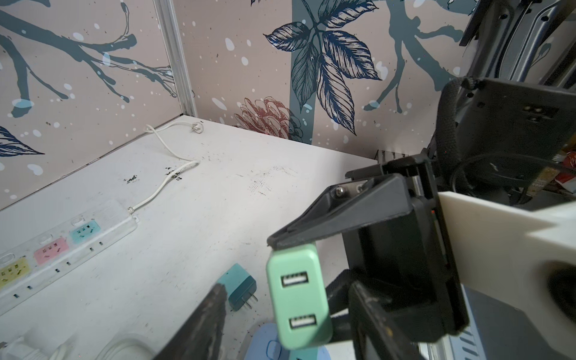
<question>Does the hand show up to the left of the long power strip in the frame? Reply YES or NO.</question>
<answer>NO.</answer>
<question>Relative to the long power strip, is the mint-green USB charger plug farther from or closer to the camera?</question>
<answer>Closer.</answer>
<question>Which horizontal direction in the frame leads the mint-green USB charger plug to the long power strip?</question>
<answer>Left.</answer>
